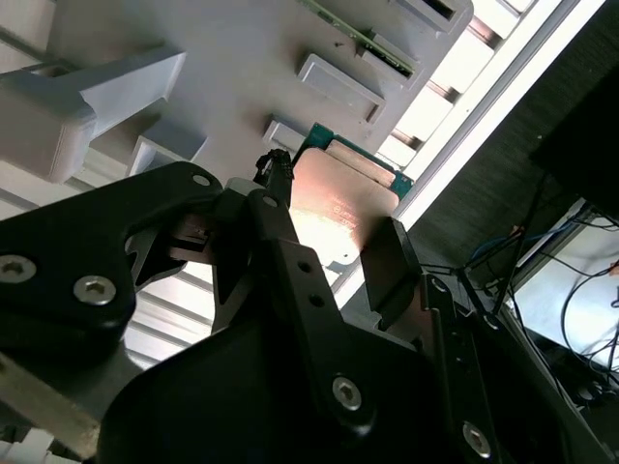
Tell me if the point at (294,72) is beyond 50 cm from the camera.
no
If I'm looking through this camera, how far away is the point at (380,355)?
8.6 cm
distance the point at (114,224) and the point at (294,72)
19.6 cm
